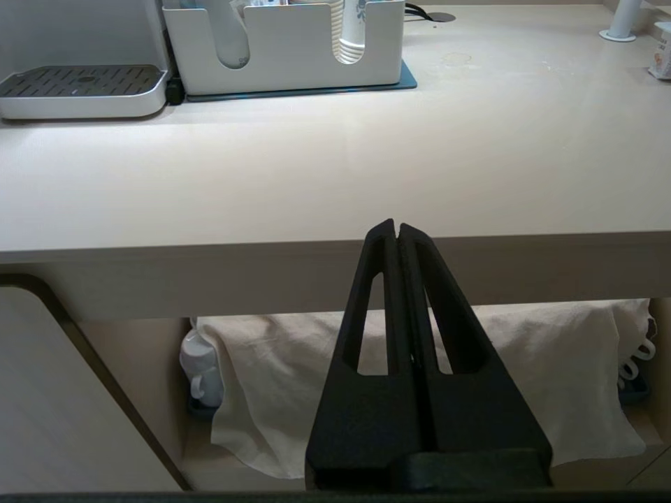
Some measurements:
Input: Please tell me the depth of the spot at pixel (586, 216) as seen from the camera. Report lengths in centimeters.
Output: 39.6 cm
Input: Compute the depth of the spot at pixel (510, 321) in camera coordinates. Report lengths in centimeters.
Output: 69.2 cm
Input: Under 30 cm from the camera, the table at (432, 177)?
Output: no
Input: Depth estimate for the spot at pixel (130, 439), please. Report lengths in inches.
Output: 23.8 in
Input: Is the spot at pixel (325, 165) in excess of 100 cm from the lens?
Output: no
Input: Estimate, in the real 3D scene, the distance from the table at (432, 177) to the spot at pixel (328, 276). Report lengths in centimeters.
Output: 14.3 cm
